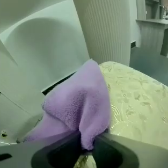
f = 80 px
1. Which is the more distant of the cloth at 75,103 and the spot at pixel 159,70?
spot at pixel 159,70
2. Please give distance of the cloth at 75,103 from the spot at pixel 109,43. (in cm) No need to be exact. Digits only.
39
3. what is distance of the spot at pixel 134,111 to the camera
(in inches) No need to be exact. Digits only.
4
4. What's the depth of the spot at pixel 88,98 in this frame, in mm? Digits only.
106
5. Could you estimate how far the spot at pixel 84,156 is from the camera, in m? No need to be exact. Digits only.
0.09
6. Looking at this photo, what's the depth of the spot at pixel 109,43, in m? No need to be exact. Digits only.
0.39
